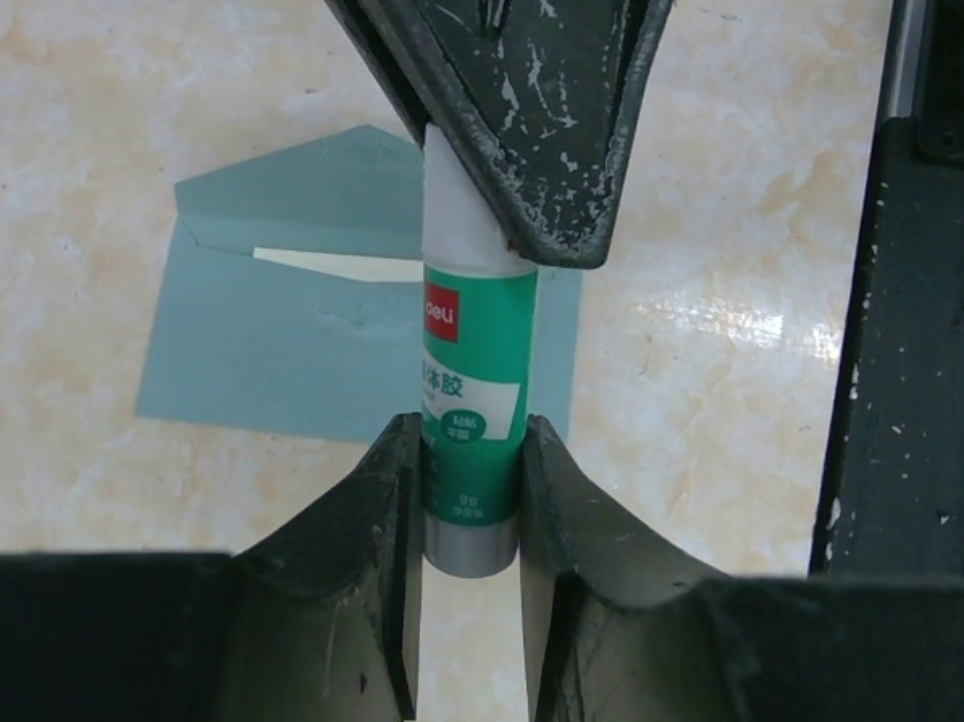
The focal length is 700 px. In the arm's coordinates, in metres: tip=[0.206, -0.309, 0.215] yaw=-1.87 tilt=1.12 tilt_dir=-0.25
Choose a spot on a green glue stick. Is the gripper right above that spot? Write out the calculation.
Green glue stick: pixel (480, 278)
Spot straight below the gripper: (469, 434)
Offset right in the picture ≈ 0.006 m
Offset up in the picture ≈ 0.019 m
Picture right, in the arm's axes = (cos(yaw), sin(yaw)) = (cos(-1.87), sin(-1.87)) = (-0.295, -0.956)
Picture up, in the arm's axes = (-sin(yaw), cos(yaw)) = (0.956, -0.295)
Move = offset right * picture right + offset up * picture up = 0.006 * (-0.295, -0.956) + 0.019 * (0.956, -0.295) = (0.016, -0.011) m
Goal = tip + move = (0.206, -0.309) + (0.016, -0.011) = (0.222, -0.320) m
Distance to move = sqrt(0.016^2 + (-0.011)^2) = 0.019 m
Lined up (within 0.02 m)? 0.019 < 0.02, so yes
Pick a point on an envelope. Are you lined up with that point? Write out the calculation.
Envelope: pixel (285, 343)
Spot straight below the gripper: (469, 434)
Offset right in the picture ≈ -0.114 m
Offset up in the picture ≈ 0.072 m
Picture right, in the arm's axes = (cos(yaw), sin(yaw)) = (cos(-1.87), sin(-1.87)) = (-0.295, -0.956)
Picture up, in the arm's axes = (-sin(yaw), cos(yaw)) = (0.956, -0.295)
Move = offset right * picture right + offset up * picture up = -0.114 * (-0.295, -0.956) + 0.072 * (0.956, -0.295) = (0.102, 0.088) m
Goal = tip + move = (0.206, -0.309) + (0.102, 0.088) = (0.308, -0.221) m
Distance to move = sqrt(0.102^2 + 0.088^2) = 0.135 m
Lined up (within 0.02 m)? 0.135 >= 0.02, so no
